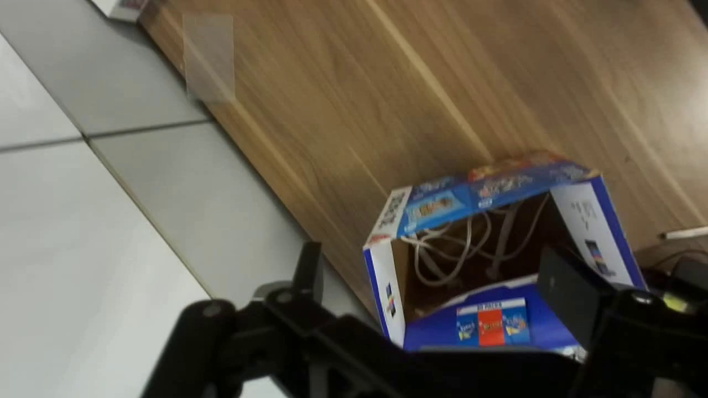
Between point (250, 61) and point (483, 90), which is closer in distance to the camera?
point (483, 90)

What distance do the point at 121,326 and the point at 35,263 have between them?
0.314 feet

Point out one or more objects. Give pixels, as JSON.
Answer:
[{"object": "white ropes", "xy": [433, 283]}]

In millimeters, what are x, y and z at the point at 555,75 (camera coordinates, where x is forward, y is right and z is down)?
(550, 270, -171)

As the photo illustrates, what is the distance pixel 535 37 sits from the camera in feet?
1.786

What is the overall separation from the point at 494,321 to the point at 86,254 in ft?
1.449

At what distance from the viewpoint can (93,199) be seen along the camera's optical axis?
0.454 metres

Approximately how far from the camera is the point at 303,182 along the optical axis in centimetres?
70.4

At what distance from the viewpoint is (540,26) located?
540mm

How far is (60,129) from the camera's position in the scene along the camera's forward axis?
1.548 ft

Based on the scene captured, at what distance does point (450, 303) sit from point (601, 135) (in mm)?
311

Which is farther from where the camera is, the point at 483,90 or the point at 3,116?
the point at 483,90

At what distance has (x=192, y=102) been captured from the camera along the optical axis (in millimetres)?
714

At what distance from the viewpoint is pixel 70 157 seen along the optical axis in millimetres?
462

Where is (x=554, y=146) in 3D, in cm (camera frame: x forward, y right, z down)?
(57.5, 28.1, -7.9)

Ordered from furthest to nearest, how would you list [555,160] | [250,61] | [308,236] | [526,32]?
[308,236]
[250,61]
[526,32]
[555,160]

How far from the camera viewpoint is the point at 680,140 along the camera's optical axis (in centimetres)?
53.0

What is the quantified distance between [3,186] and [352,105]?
0.439 metres
